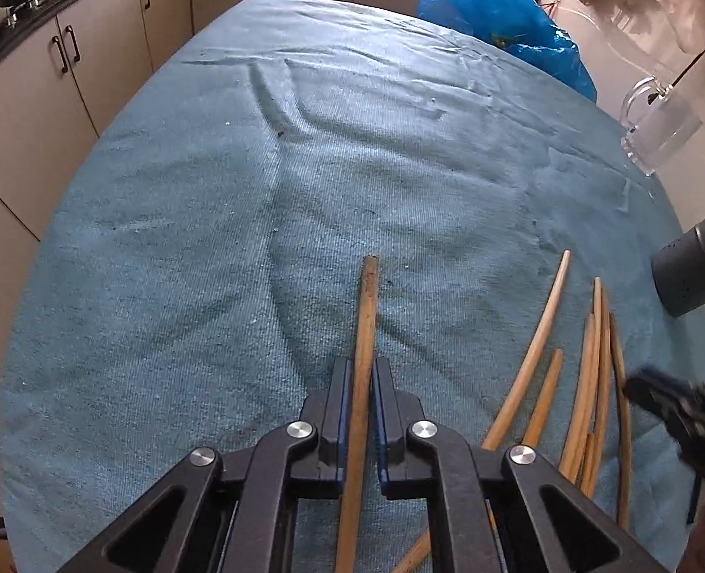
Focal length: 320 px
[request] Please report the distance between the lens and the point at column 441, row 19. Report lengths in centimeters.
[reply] 43.1 cm.
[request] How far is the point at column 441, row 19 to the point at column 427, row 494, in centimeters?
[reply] 69.4 cm.
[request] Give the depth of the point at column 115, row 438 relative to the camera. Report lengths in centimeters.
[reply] 9.3 cm.
